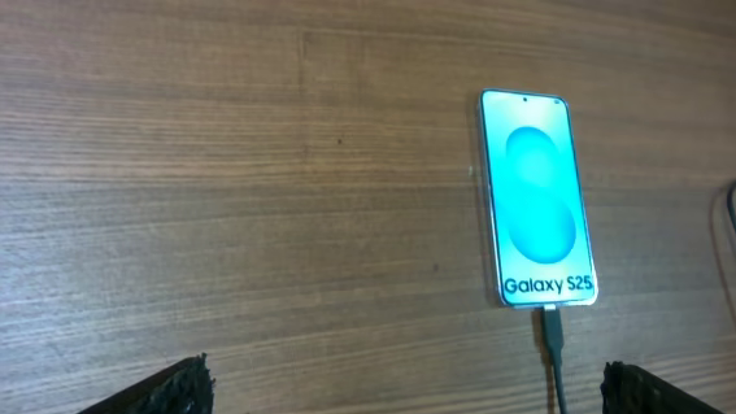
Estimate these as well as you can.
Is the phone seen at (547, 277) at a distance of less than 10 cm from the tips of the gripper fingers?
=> nope
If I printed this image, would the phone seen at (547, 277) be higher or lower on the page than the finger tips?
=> higher
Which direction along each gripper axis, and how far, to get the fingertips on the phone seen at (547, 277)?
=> right 8.3 cm; down 6.9 cm; forward 15.7 cm
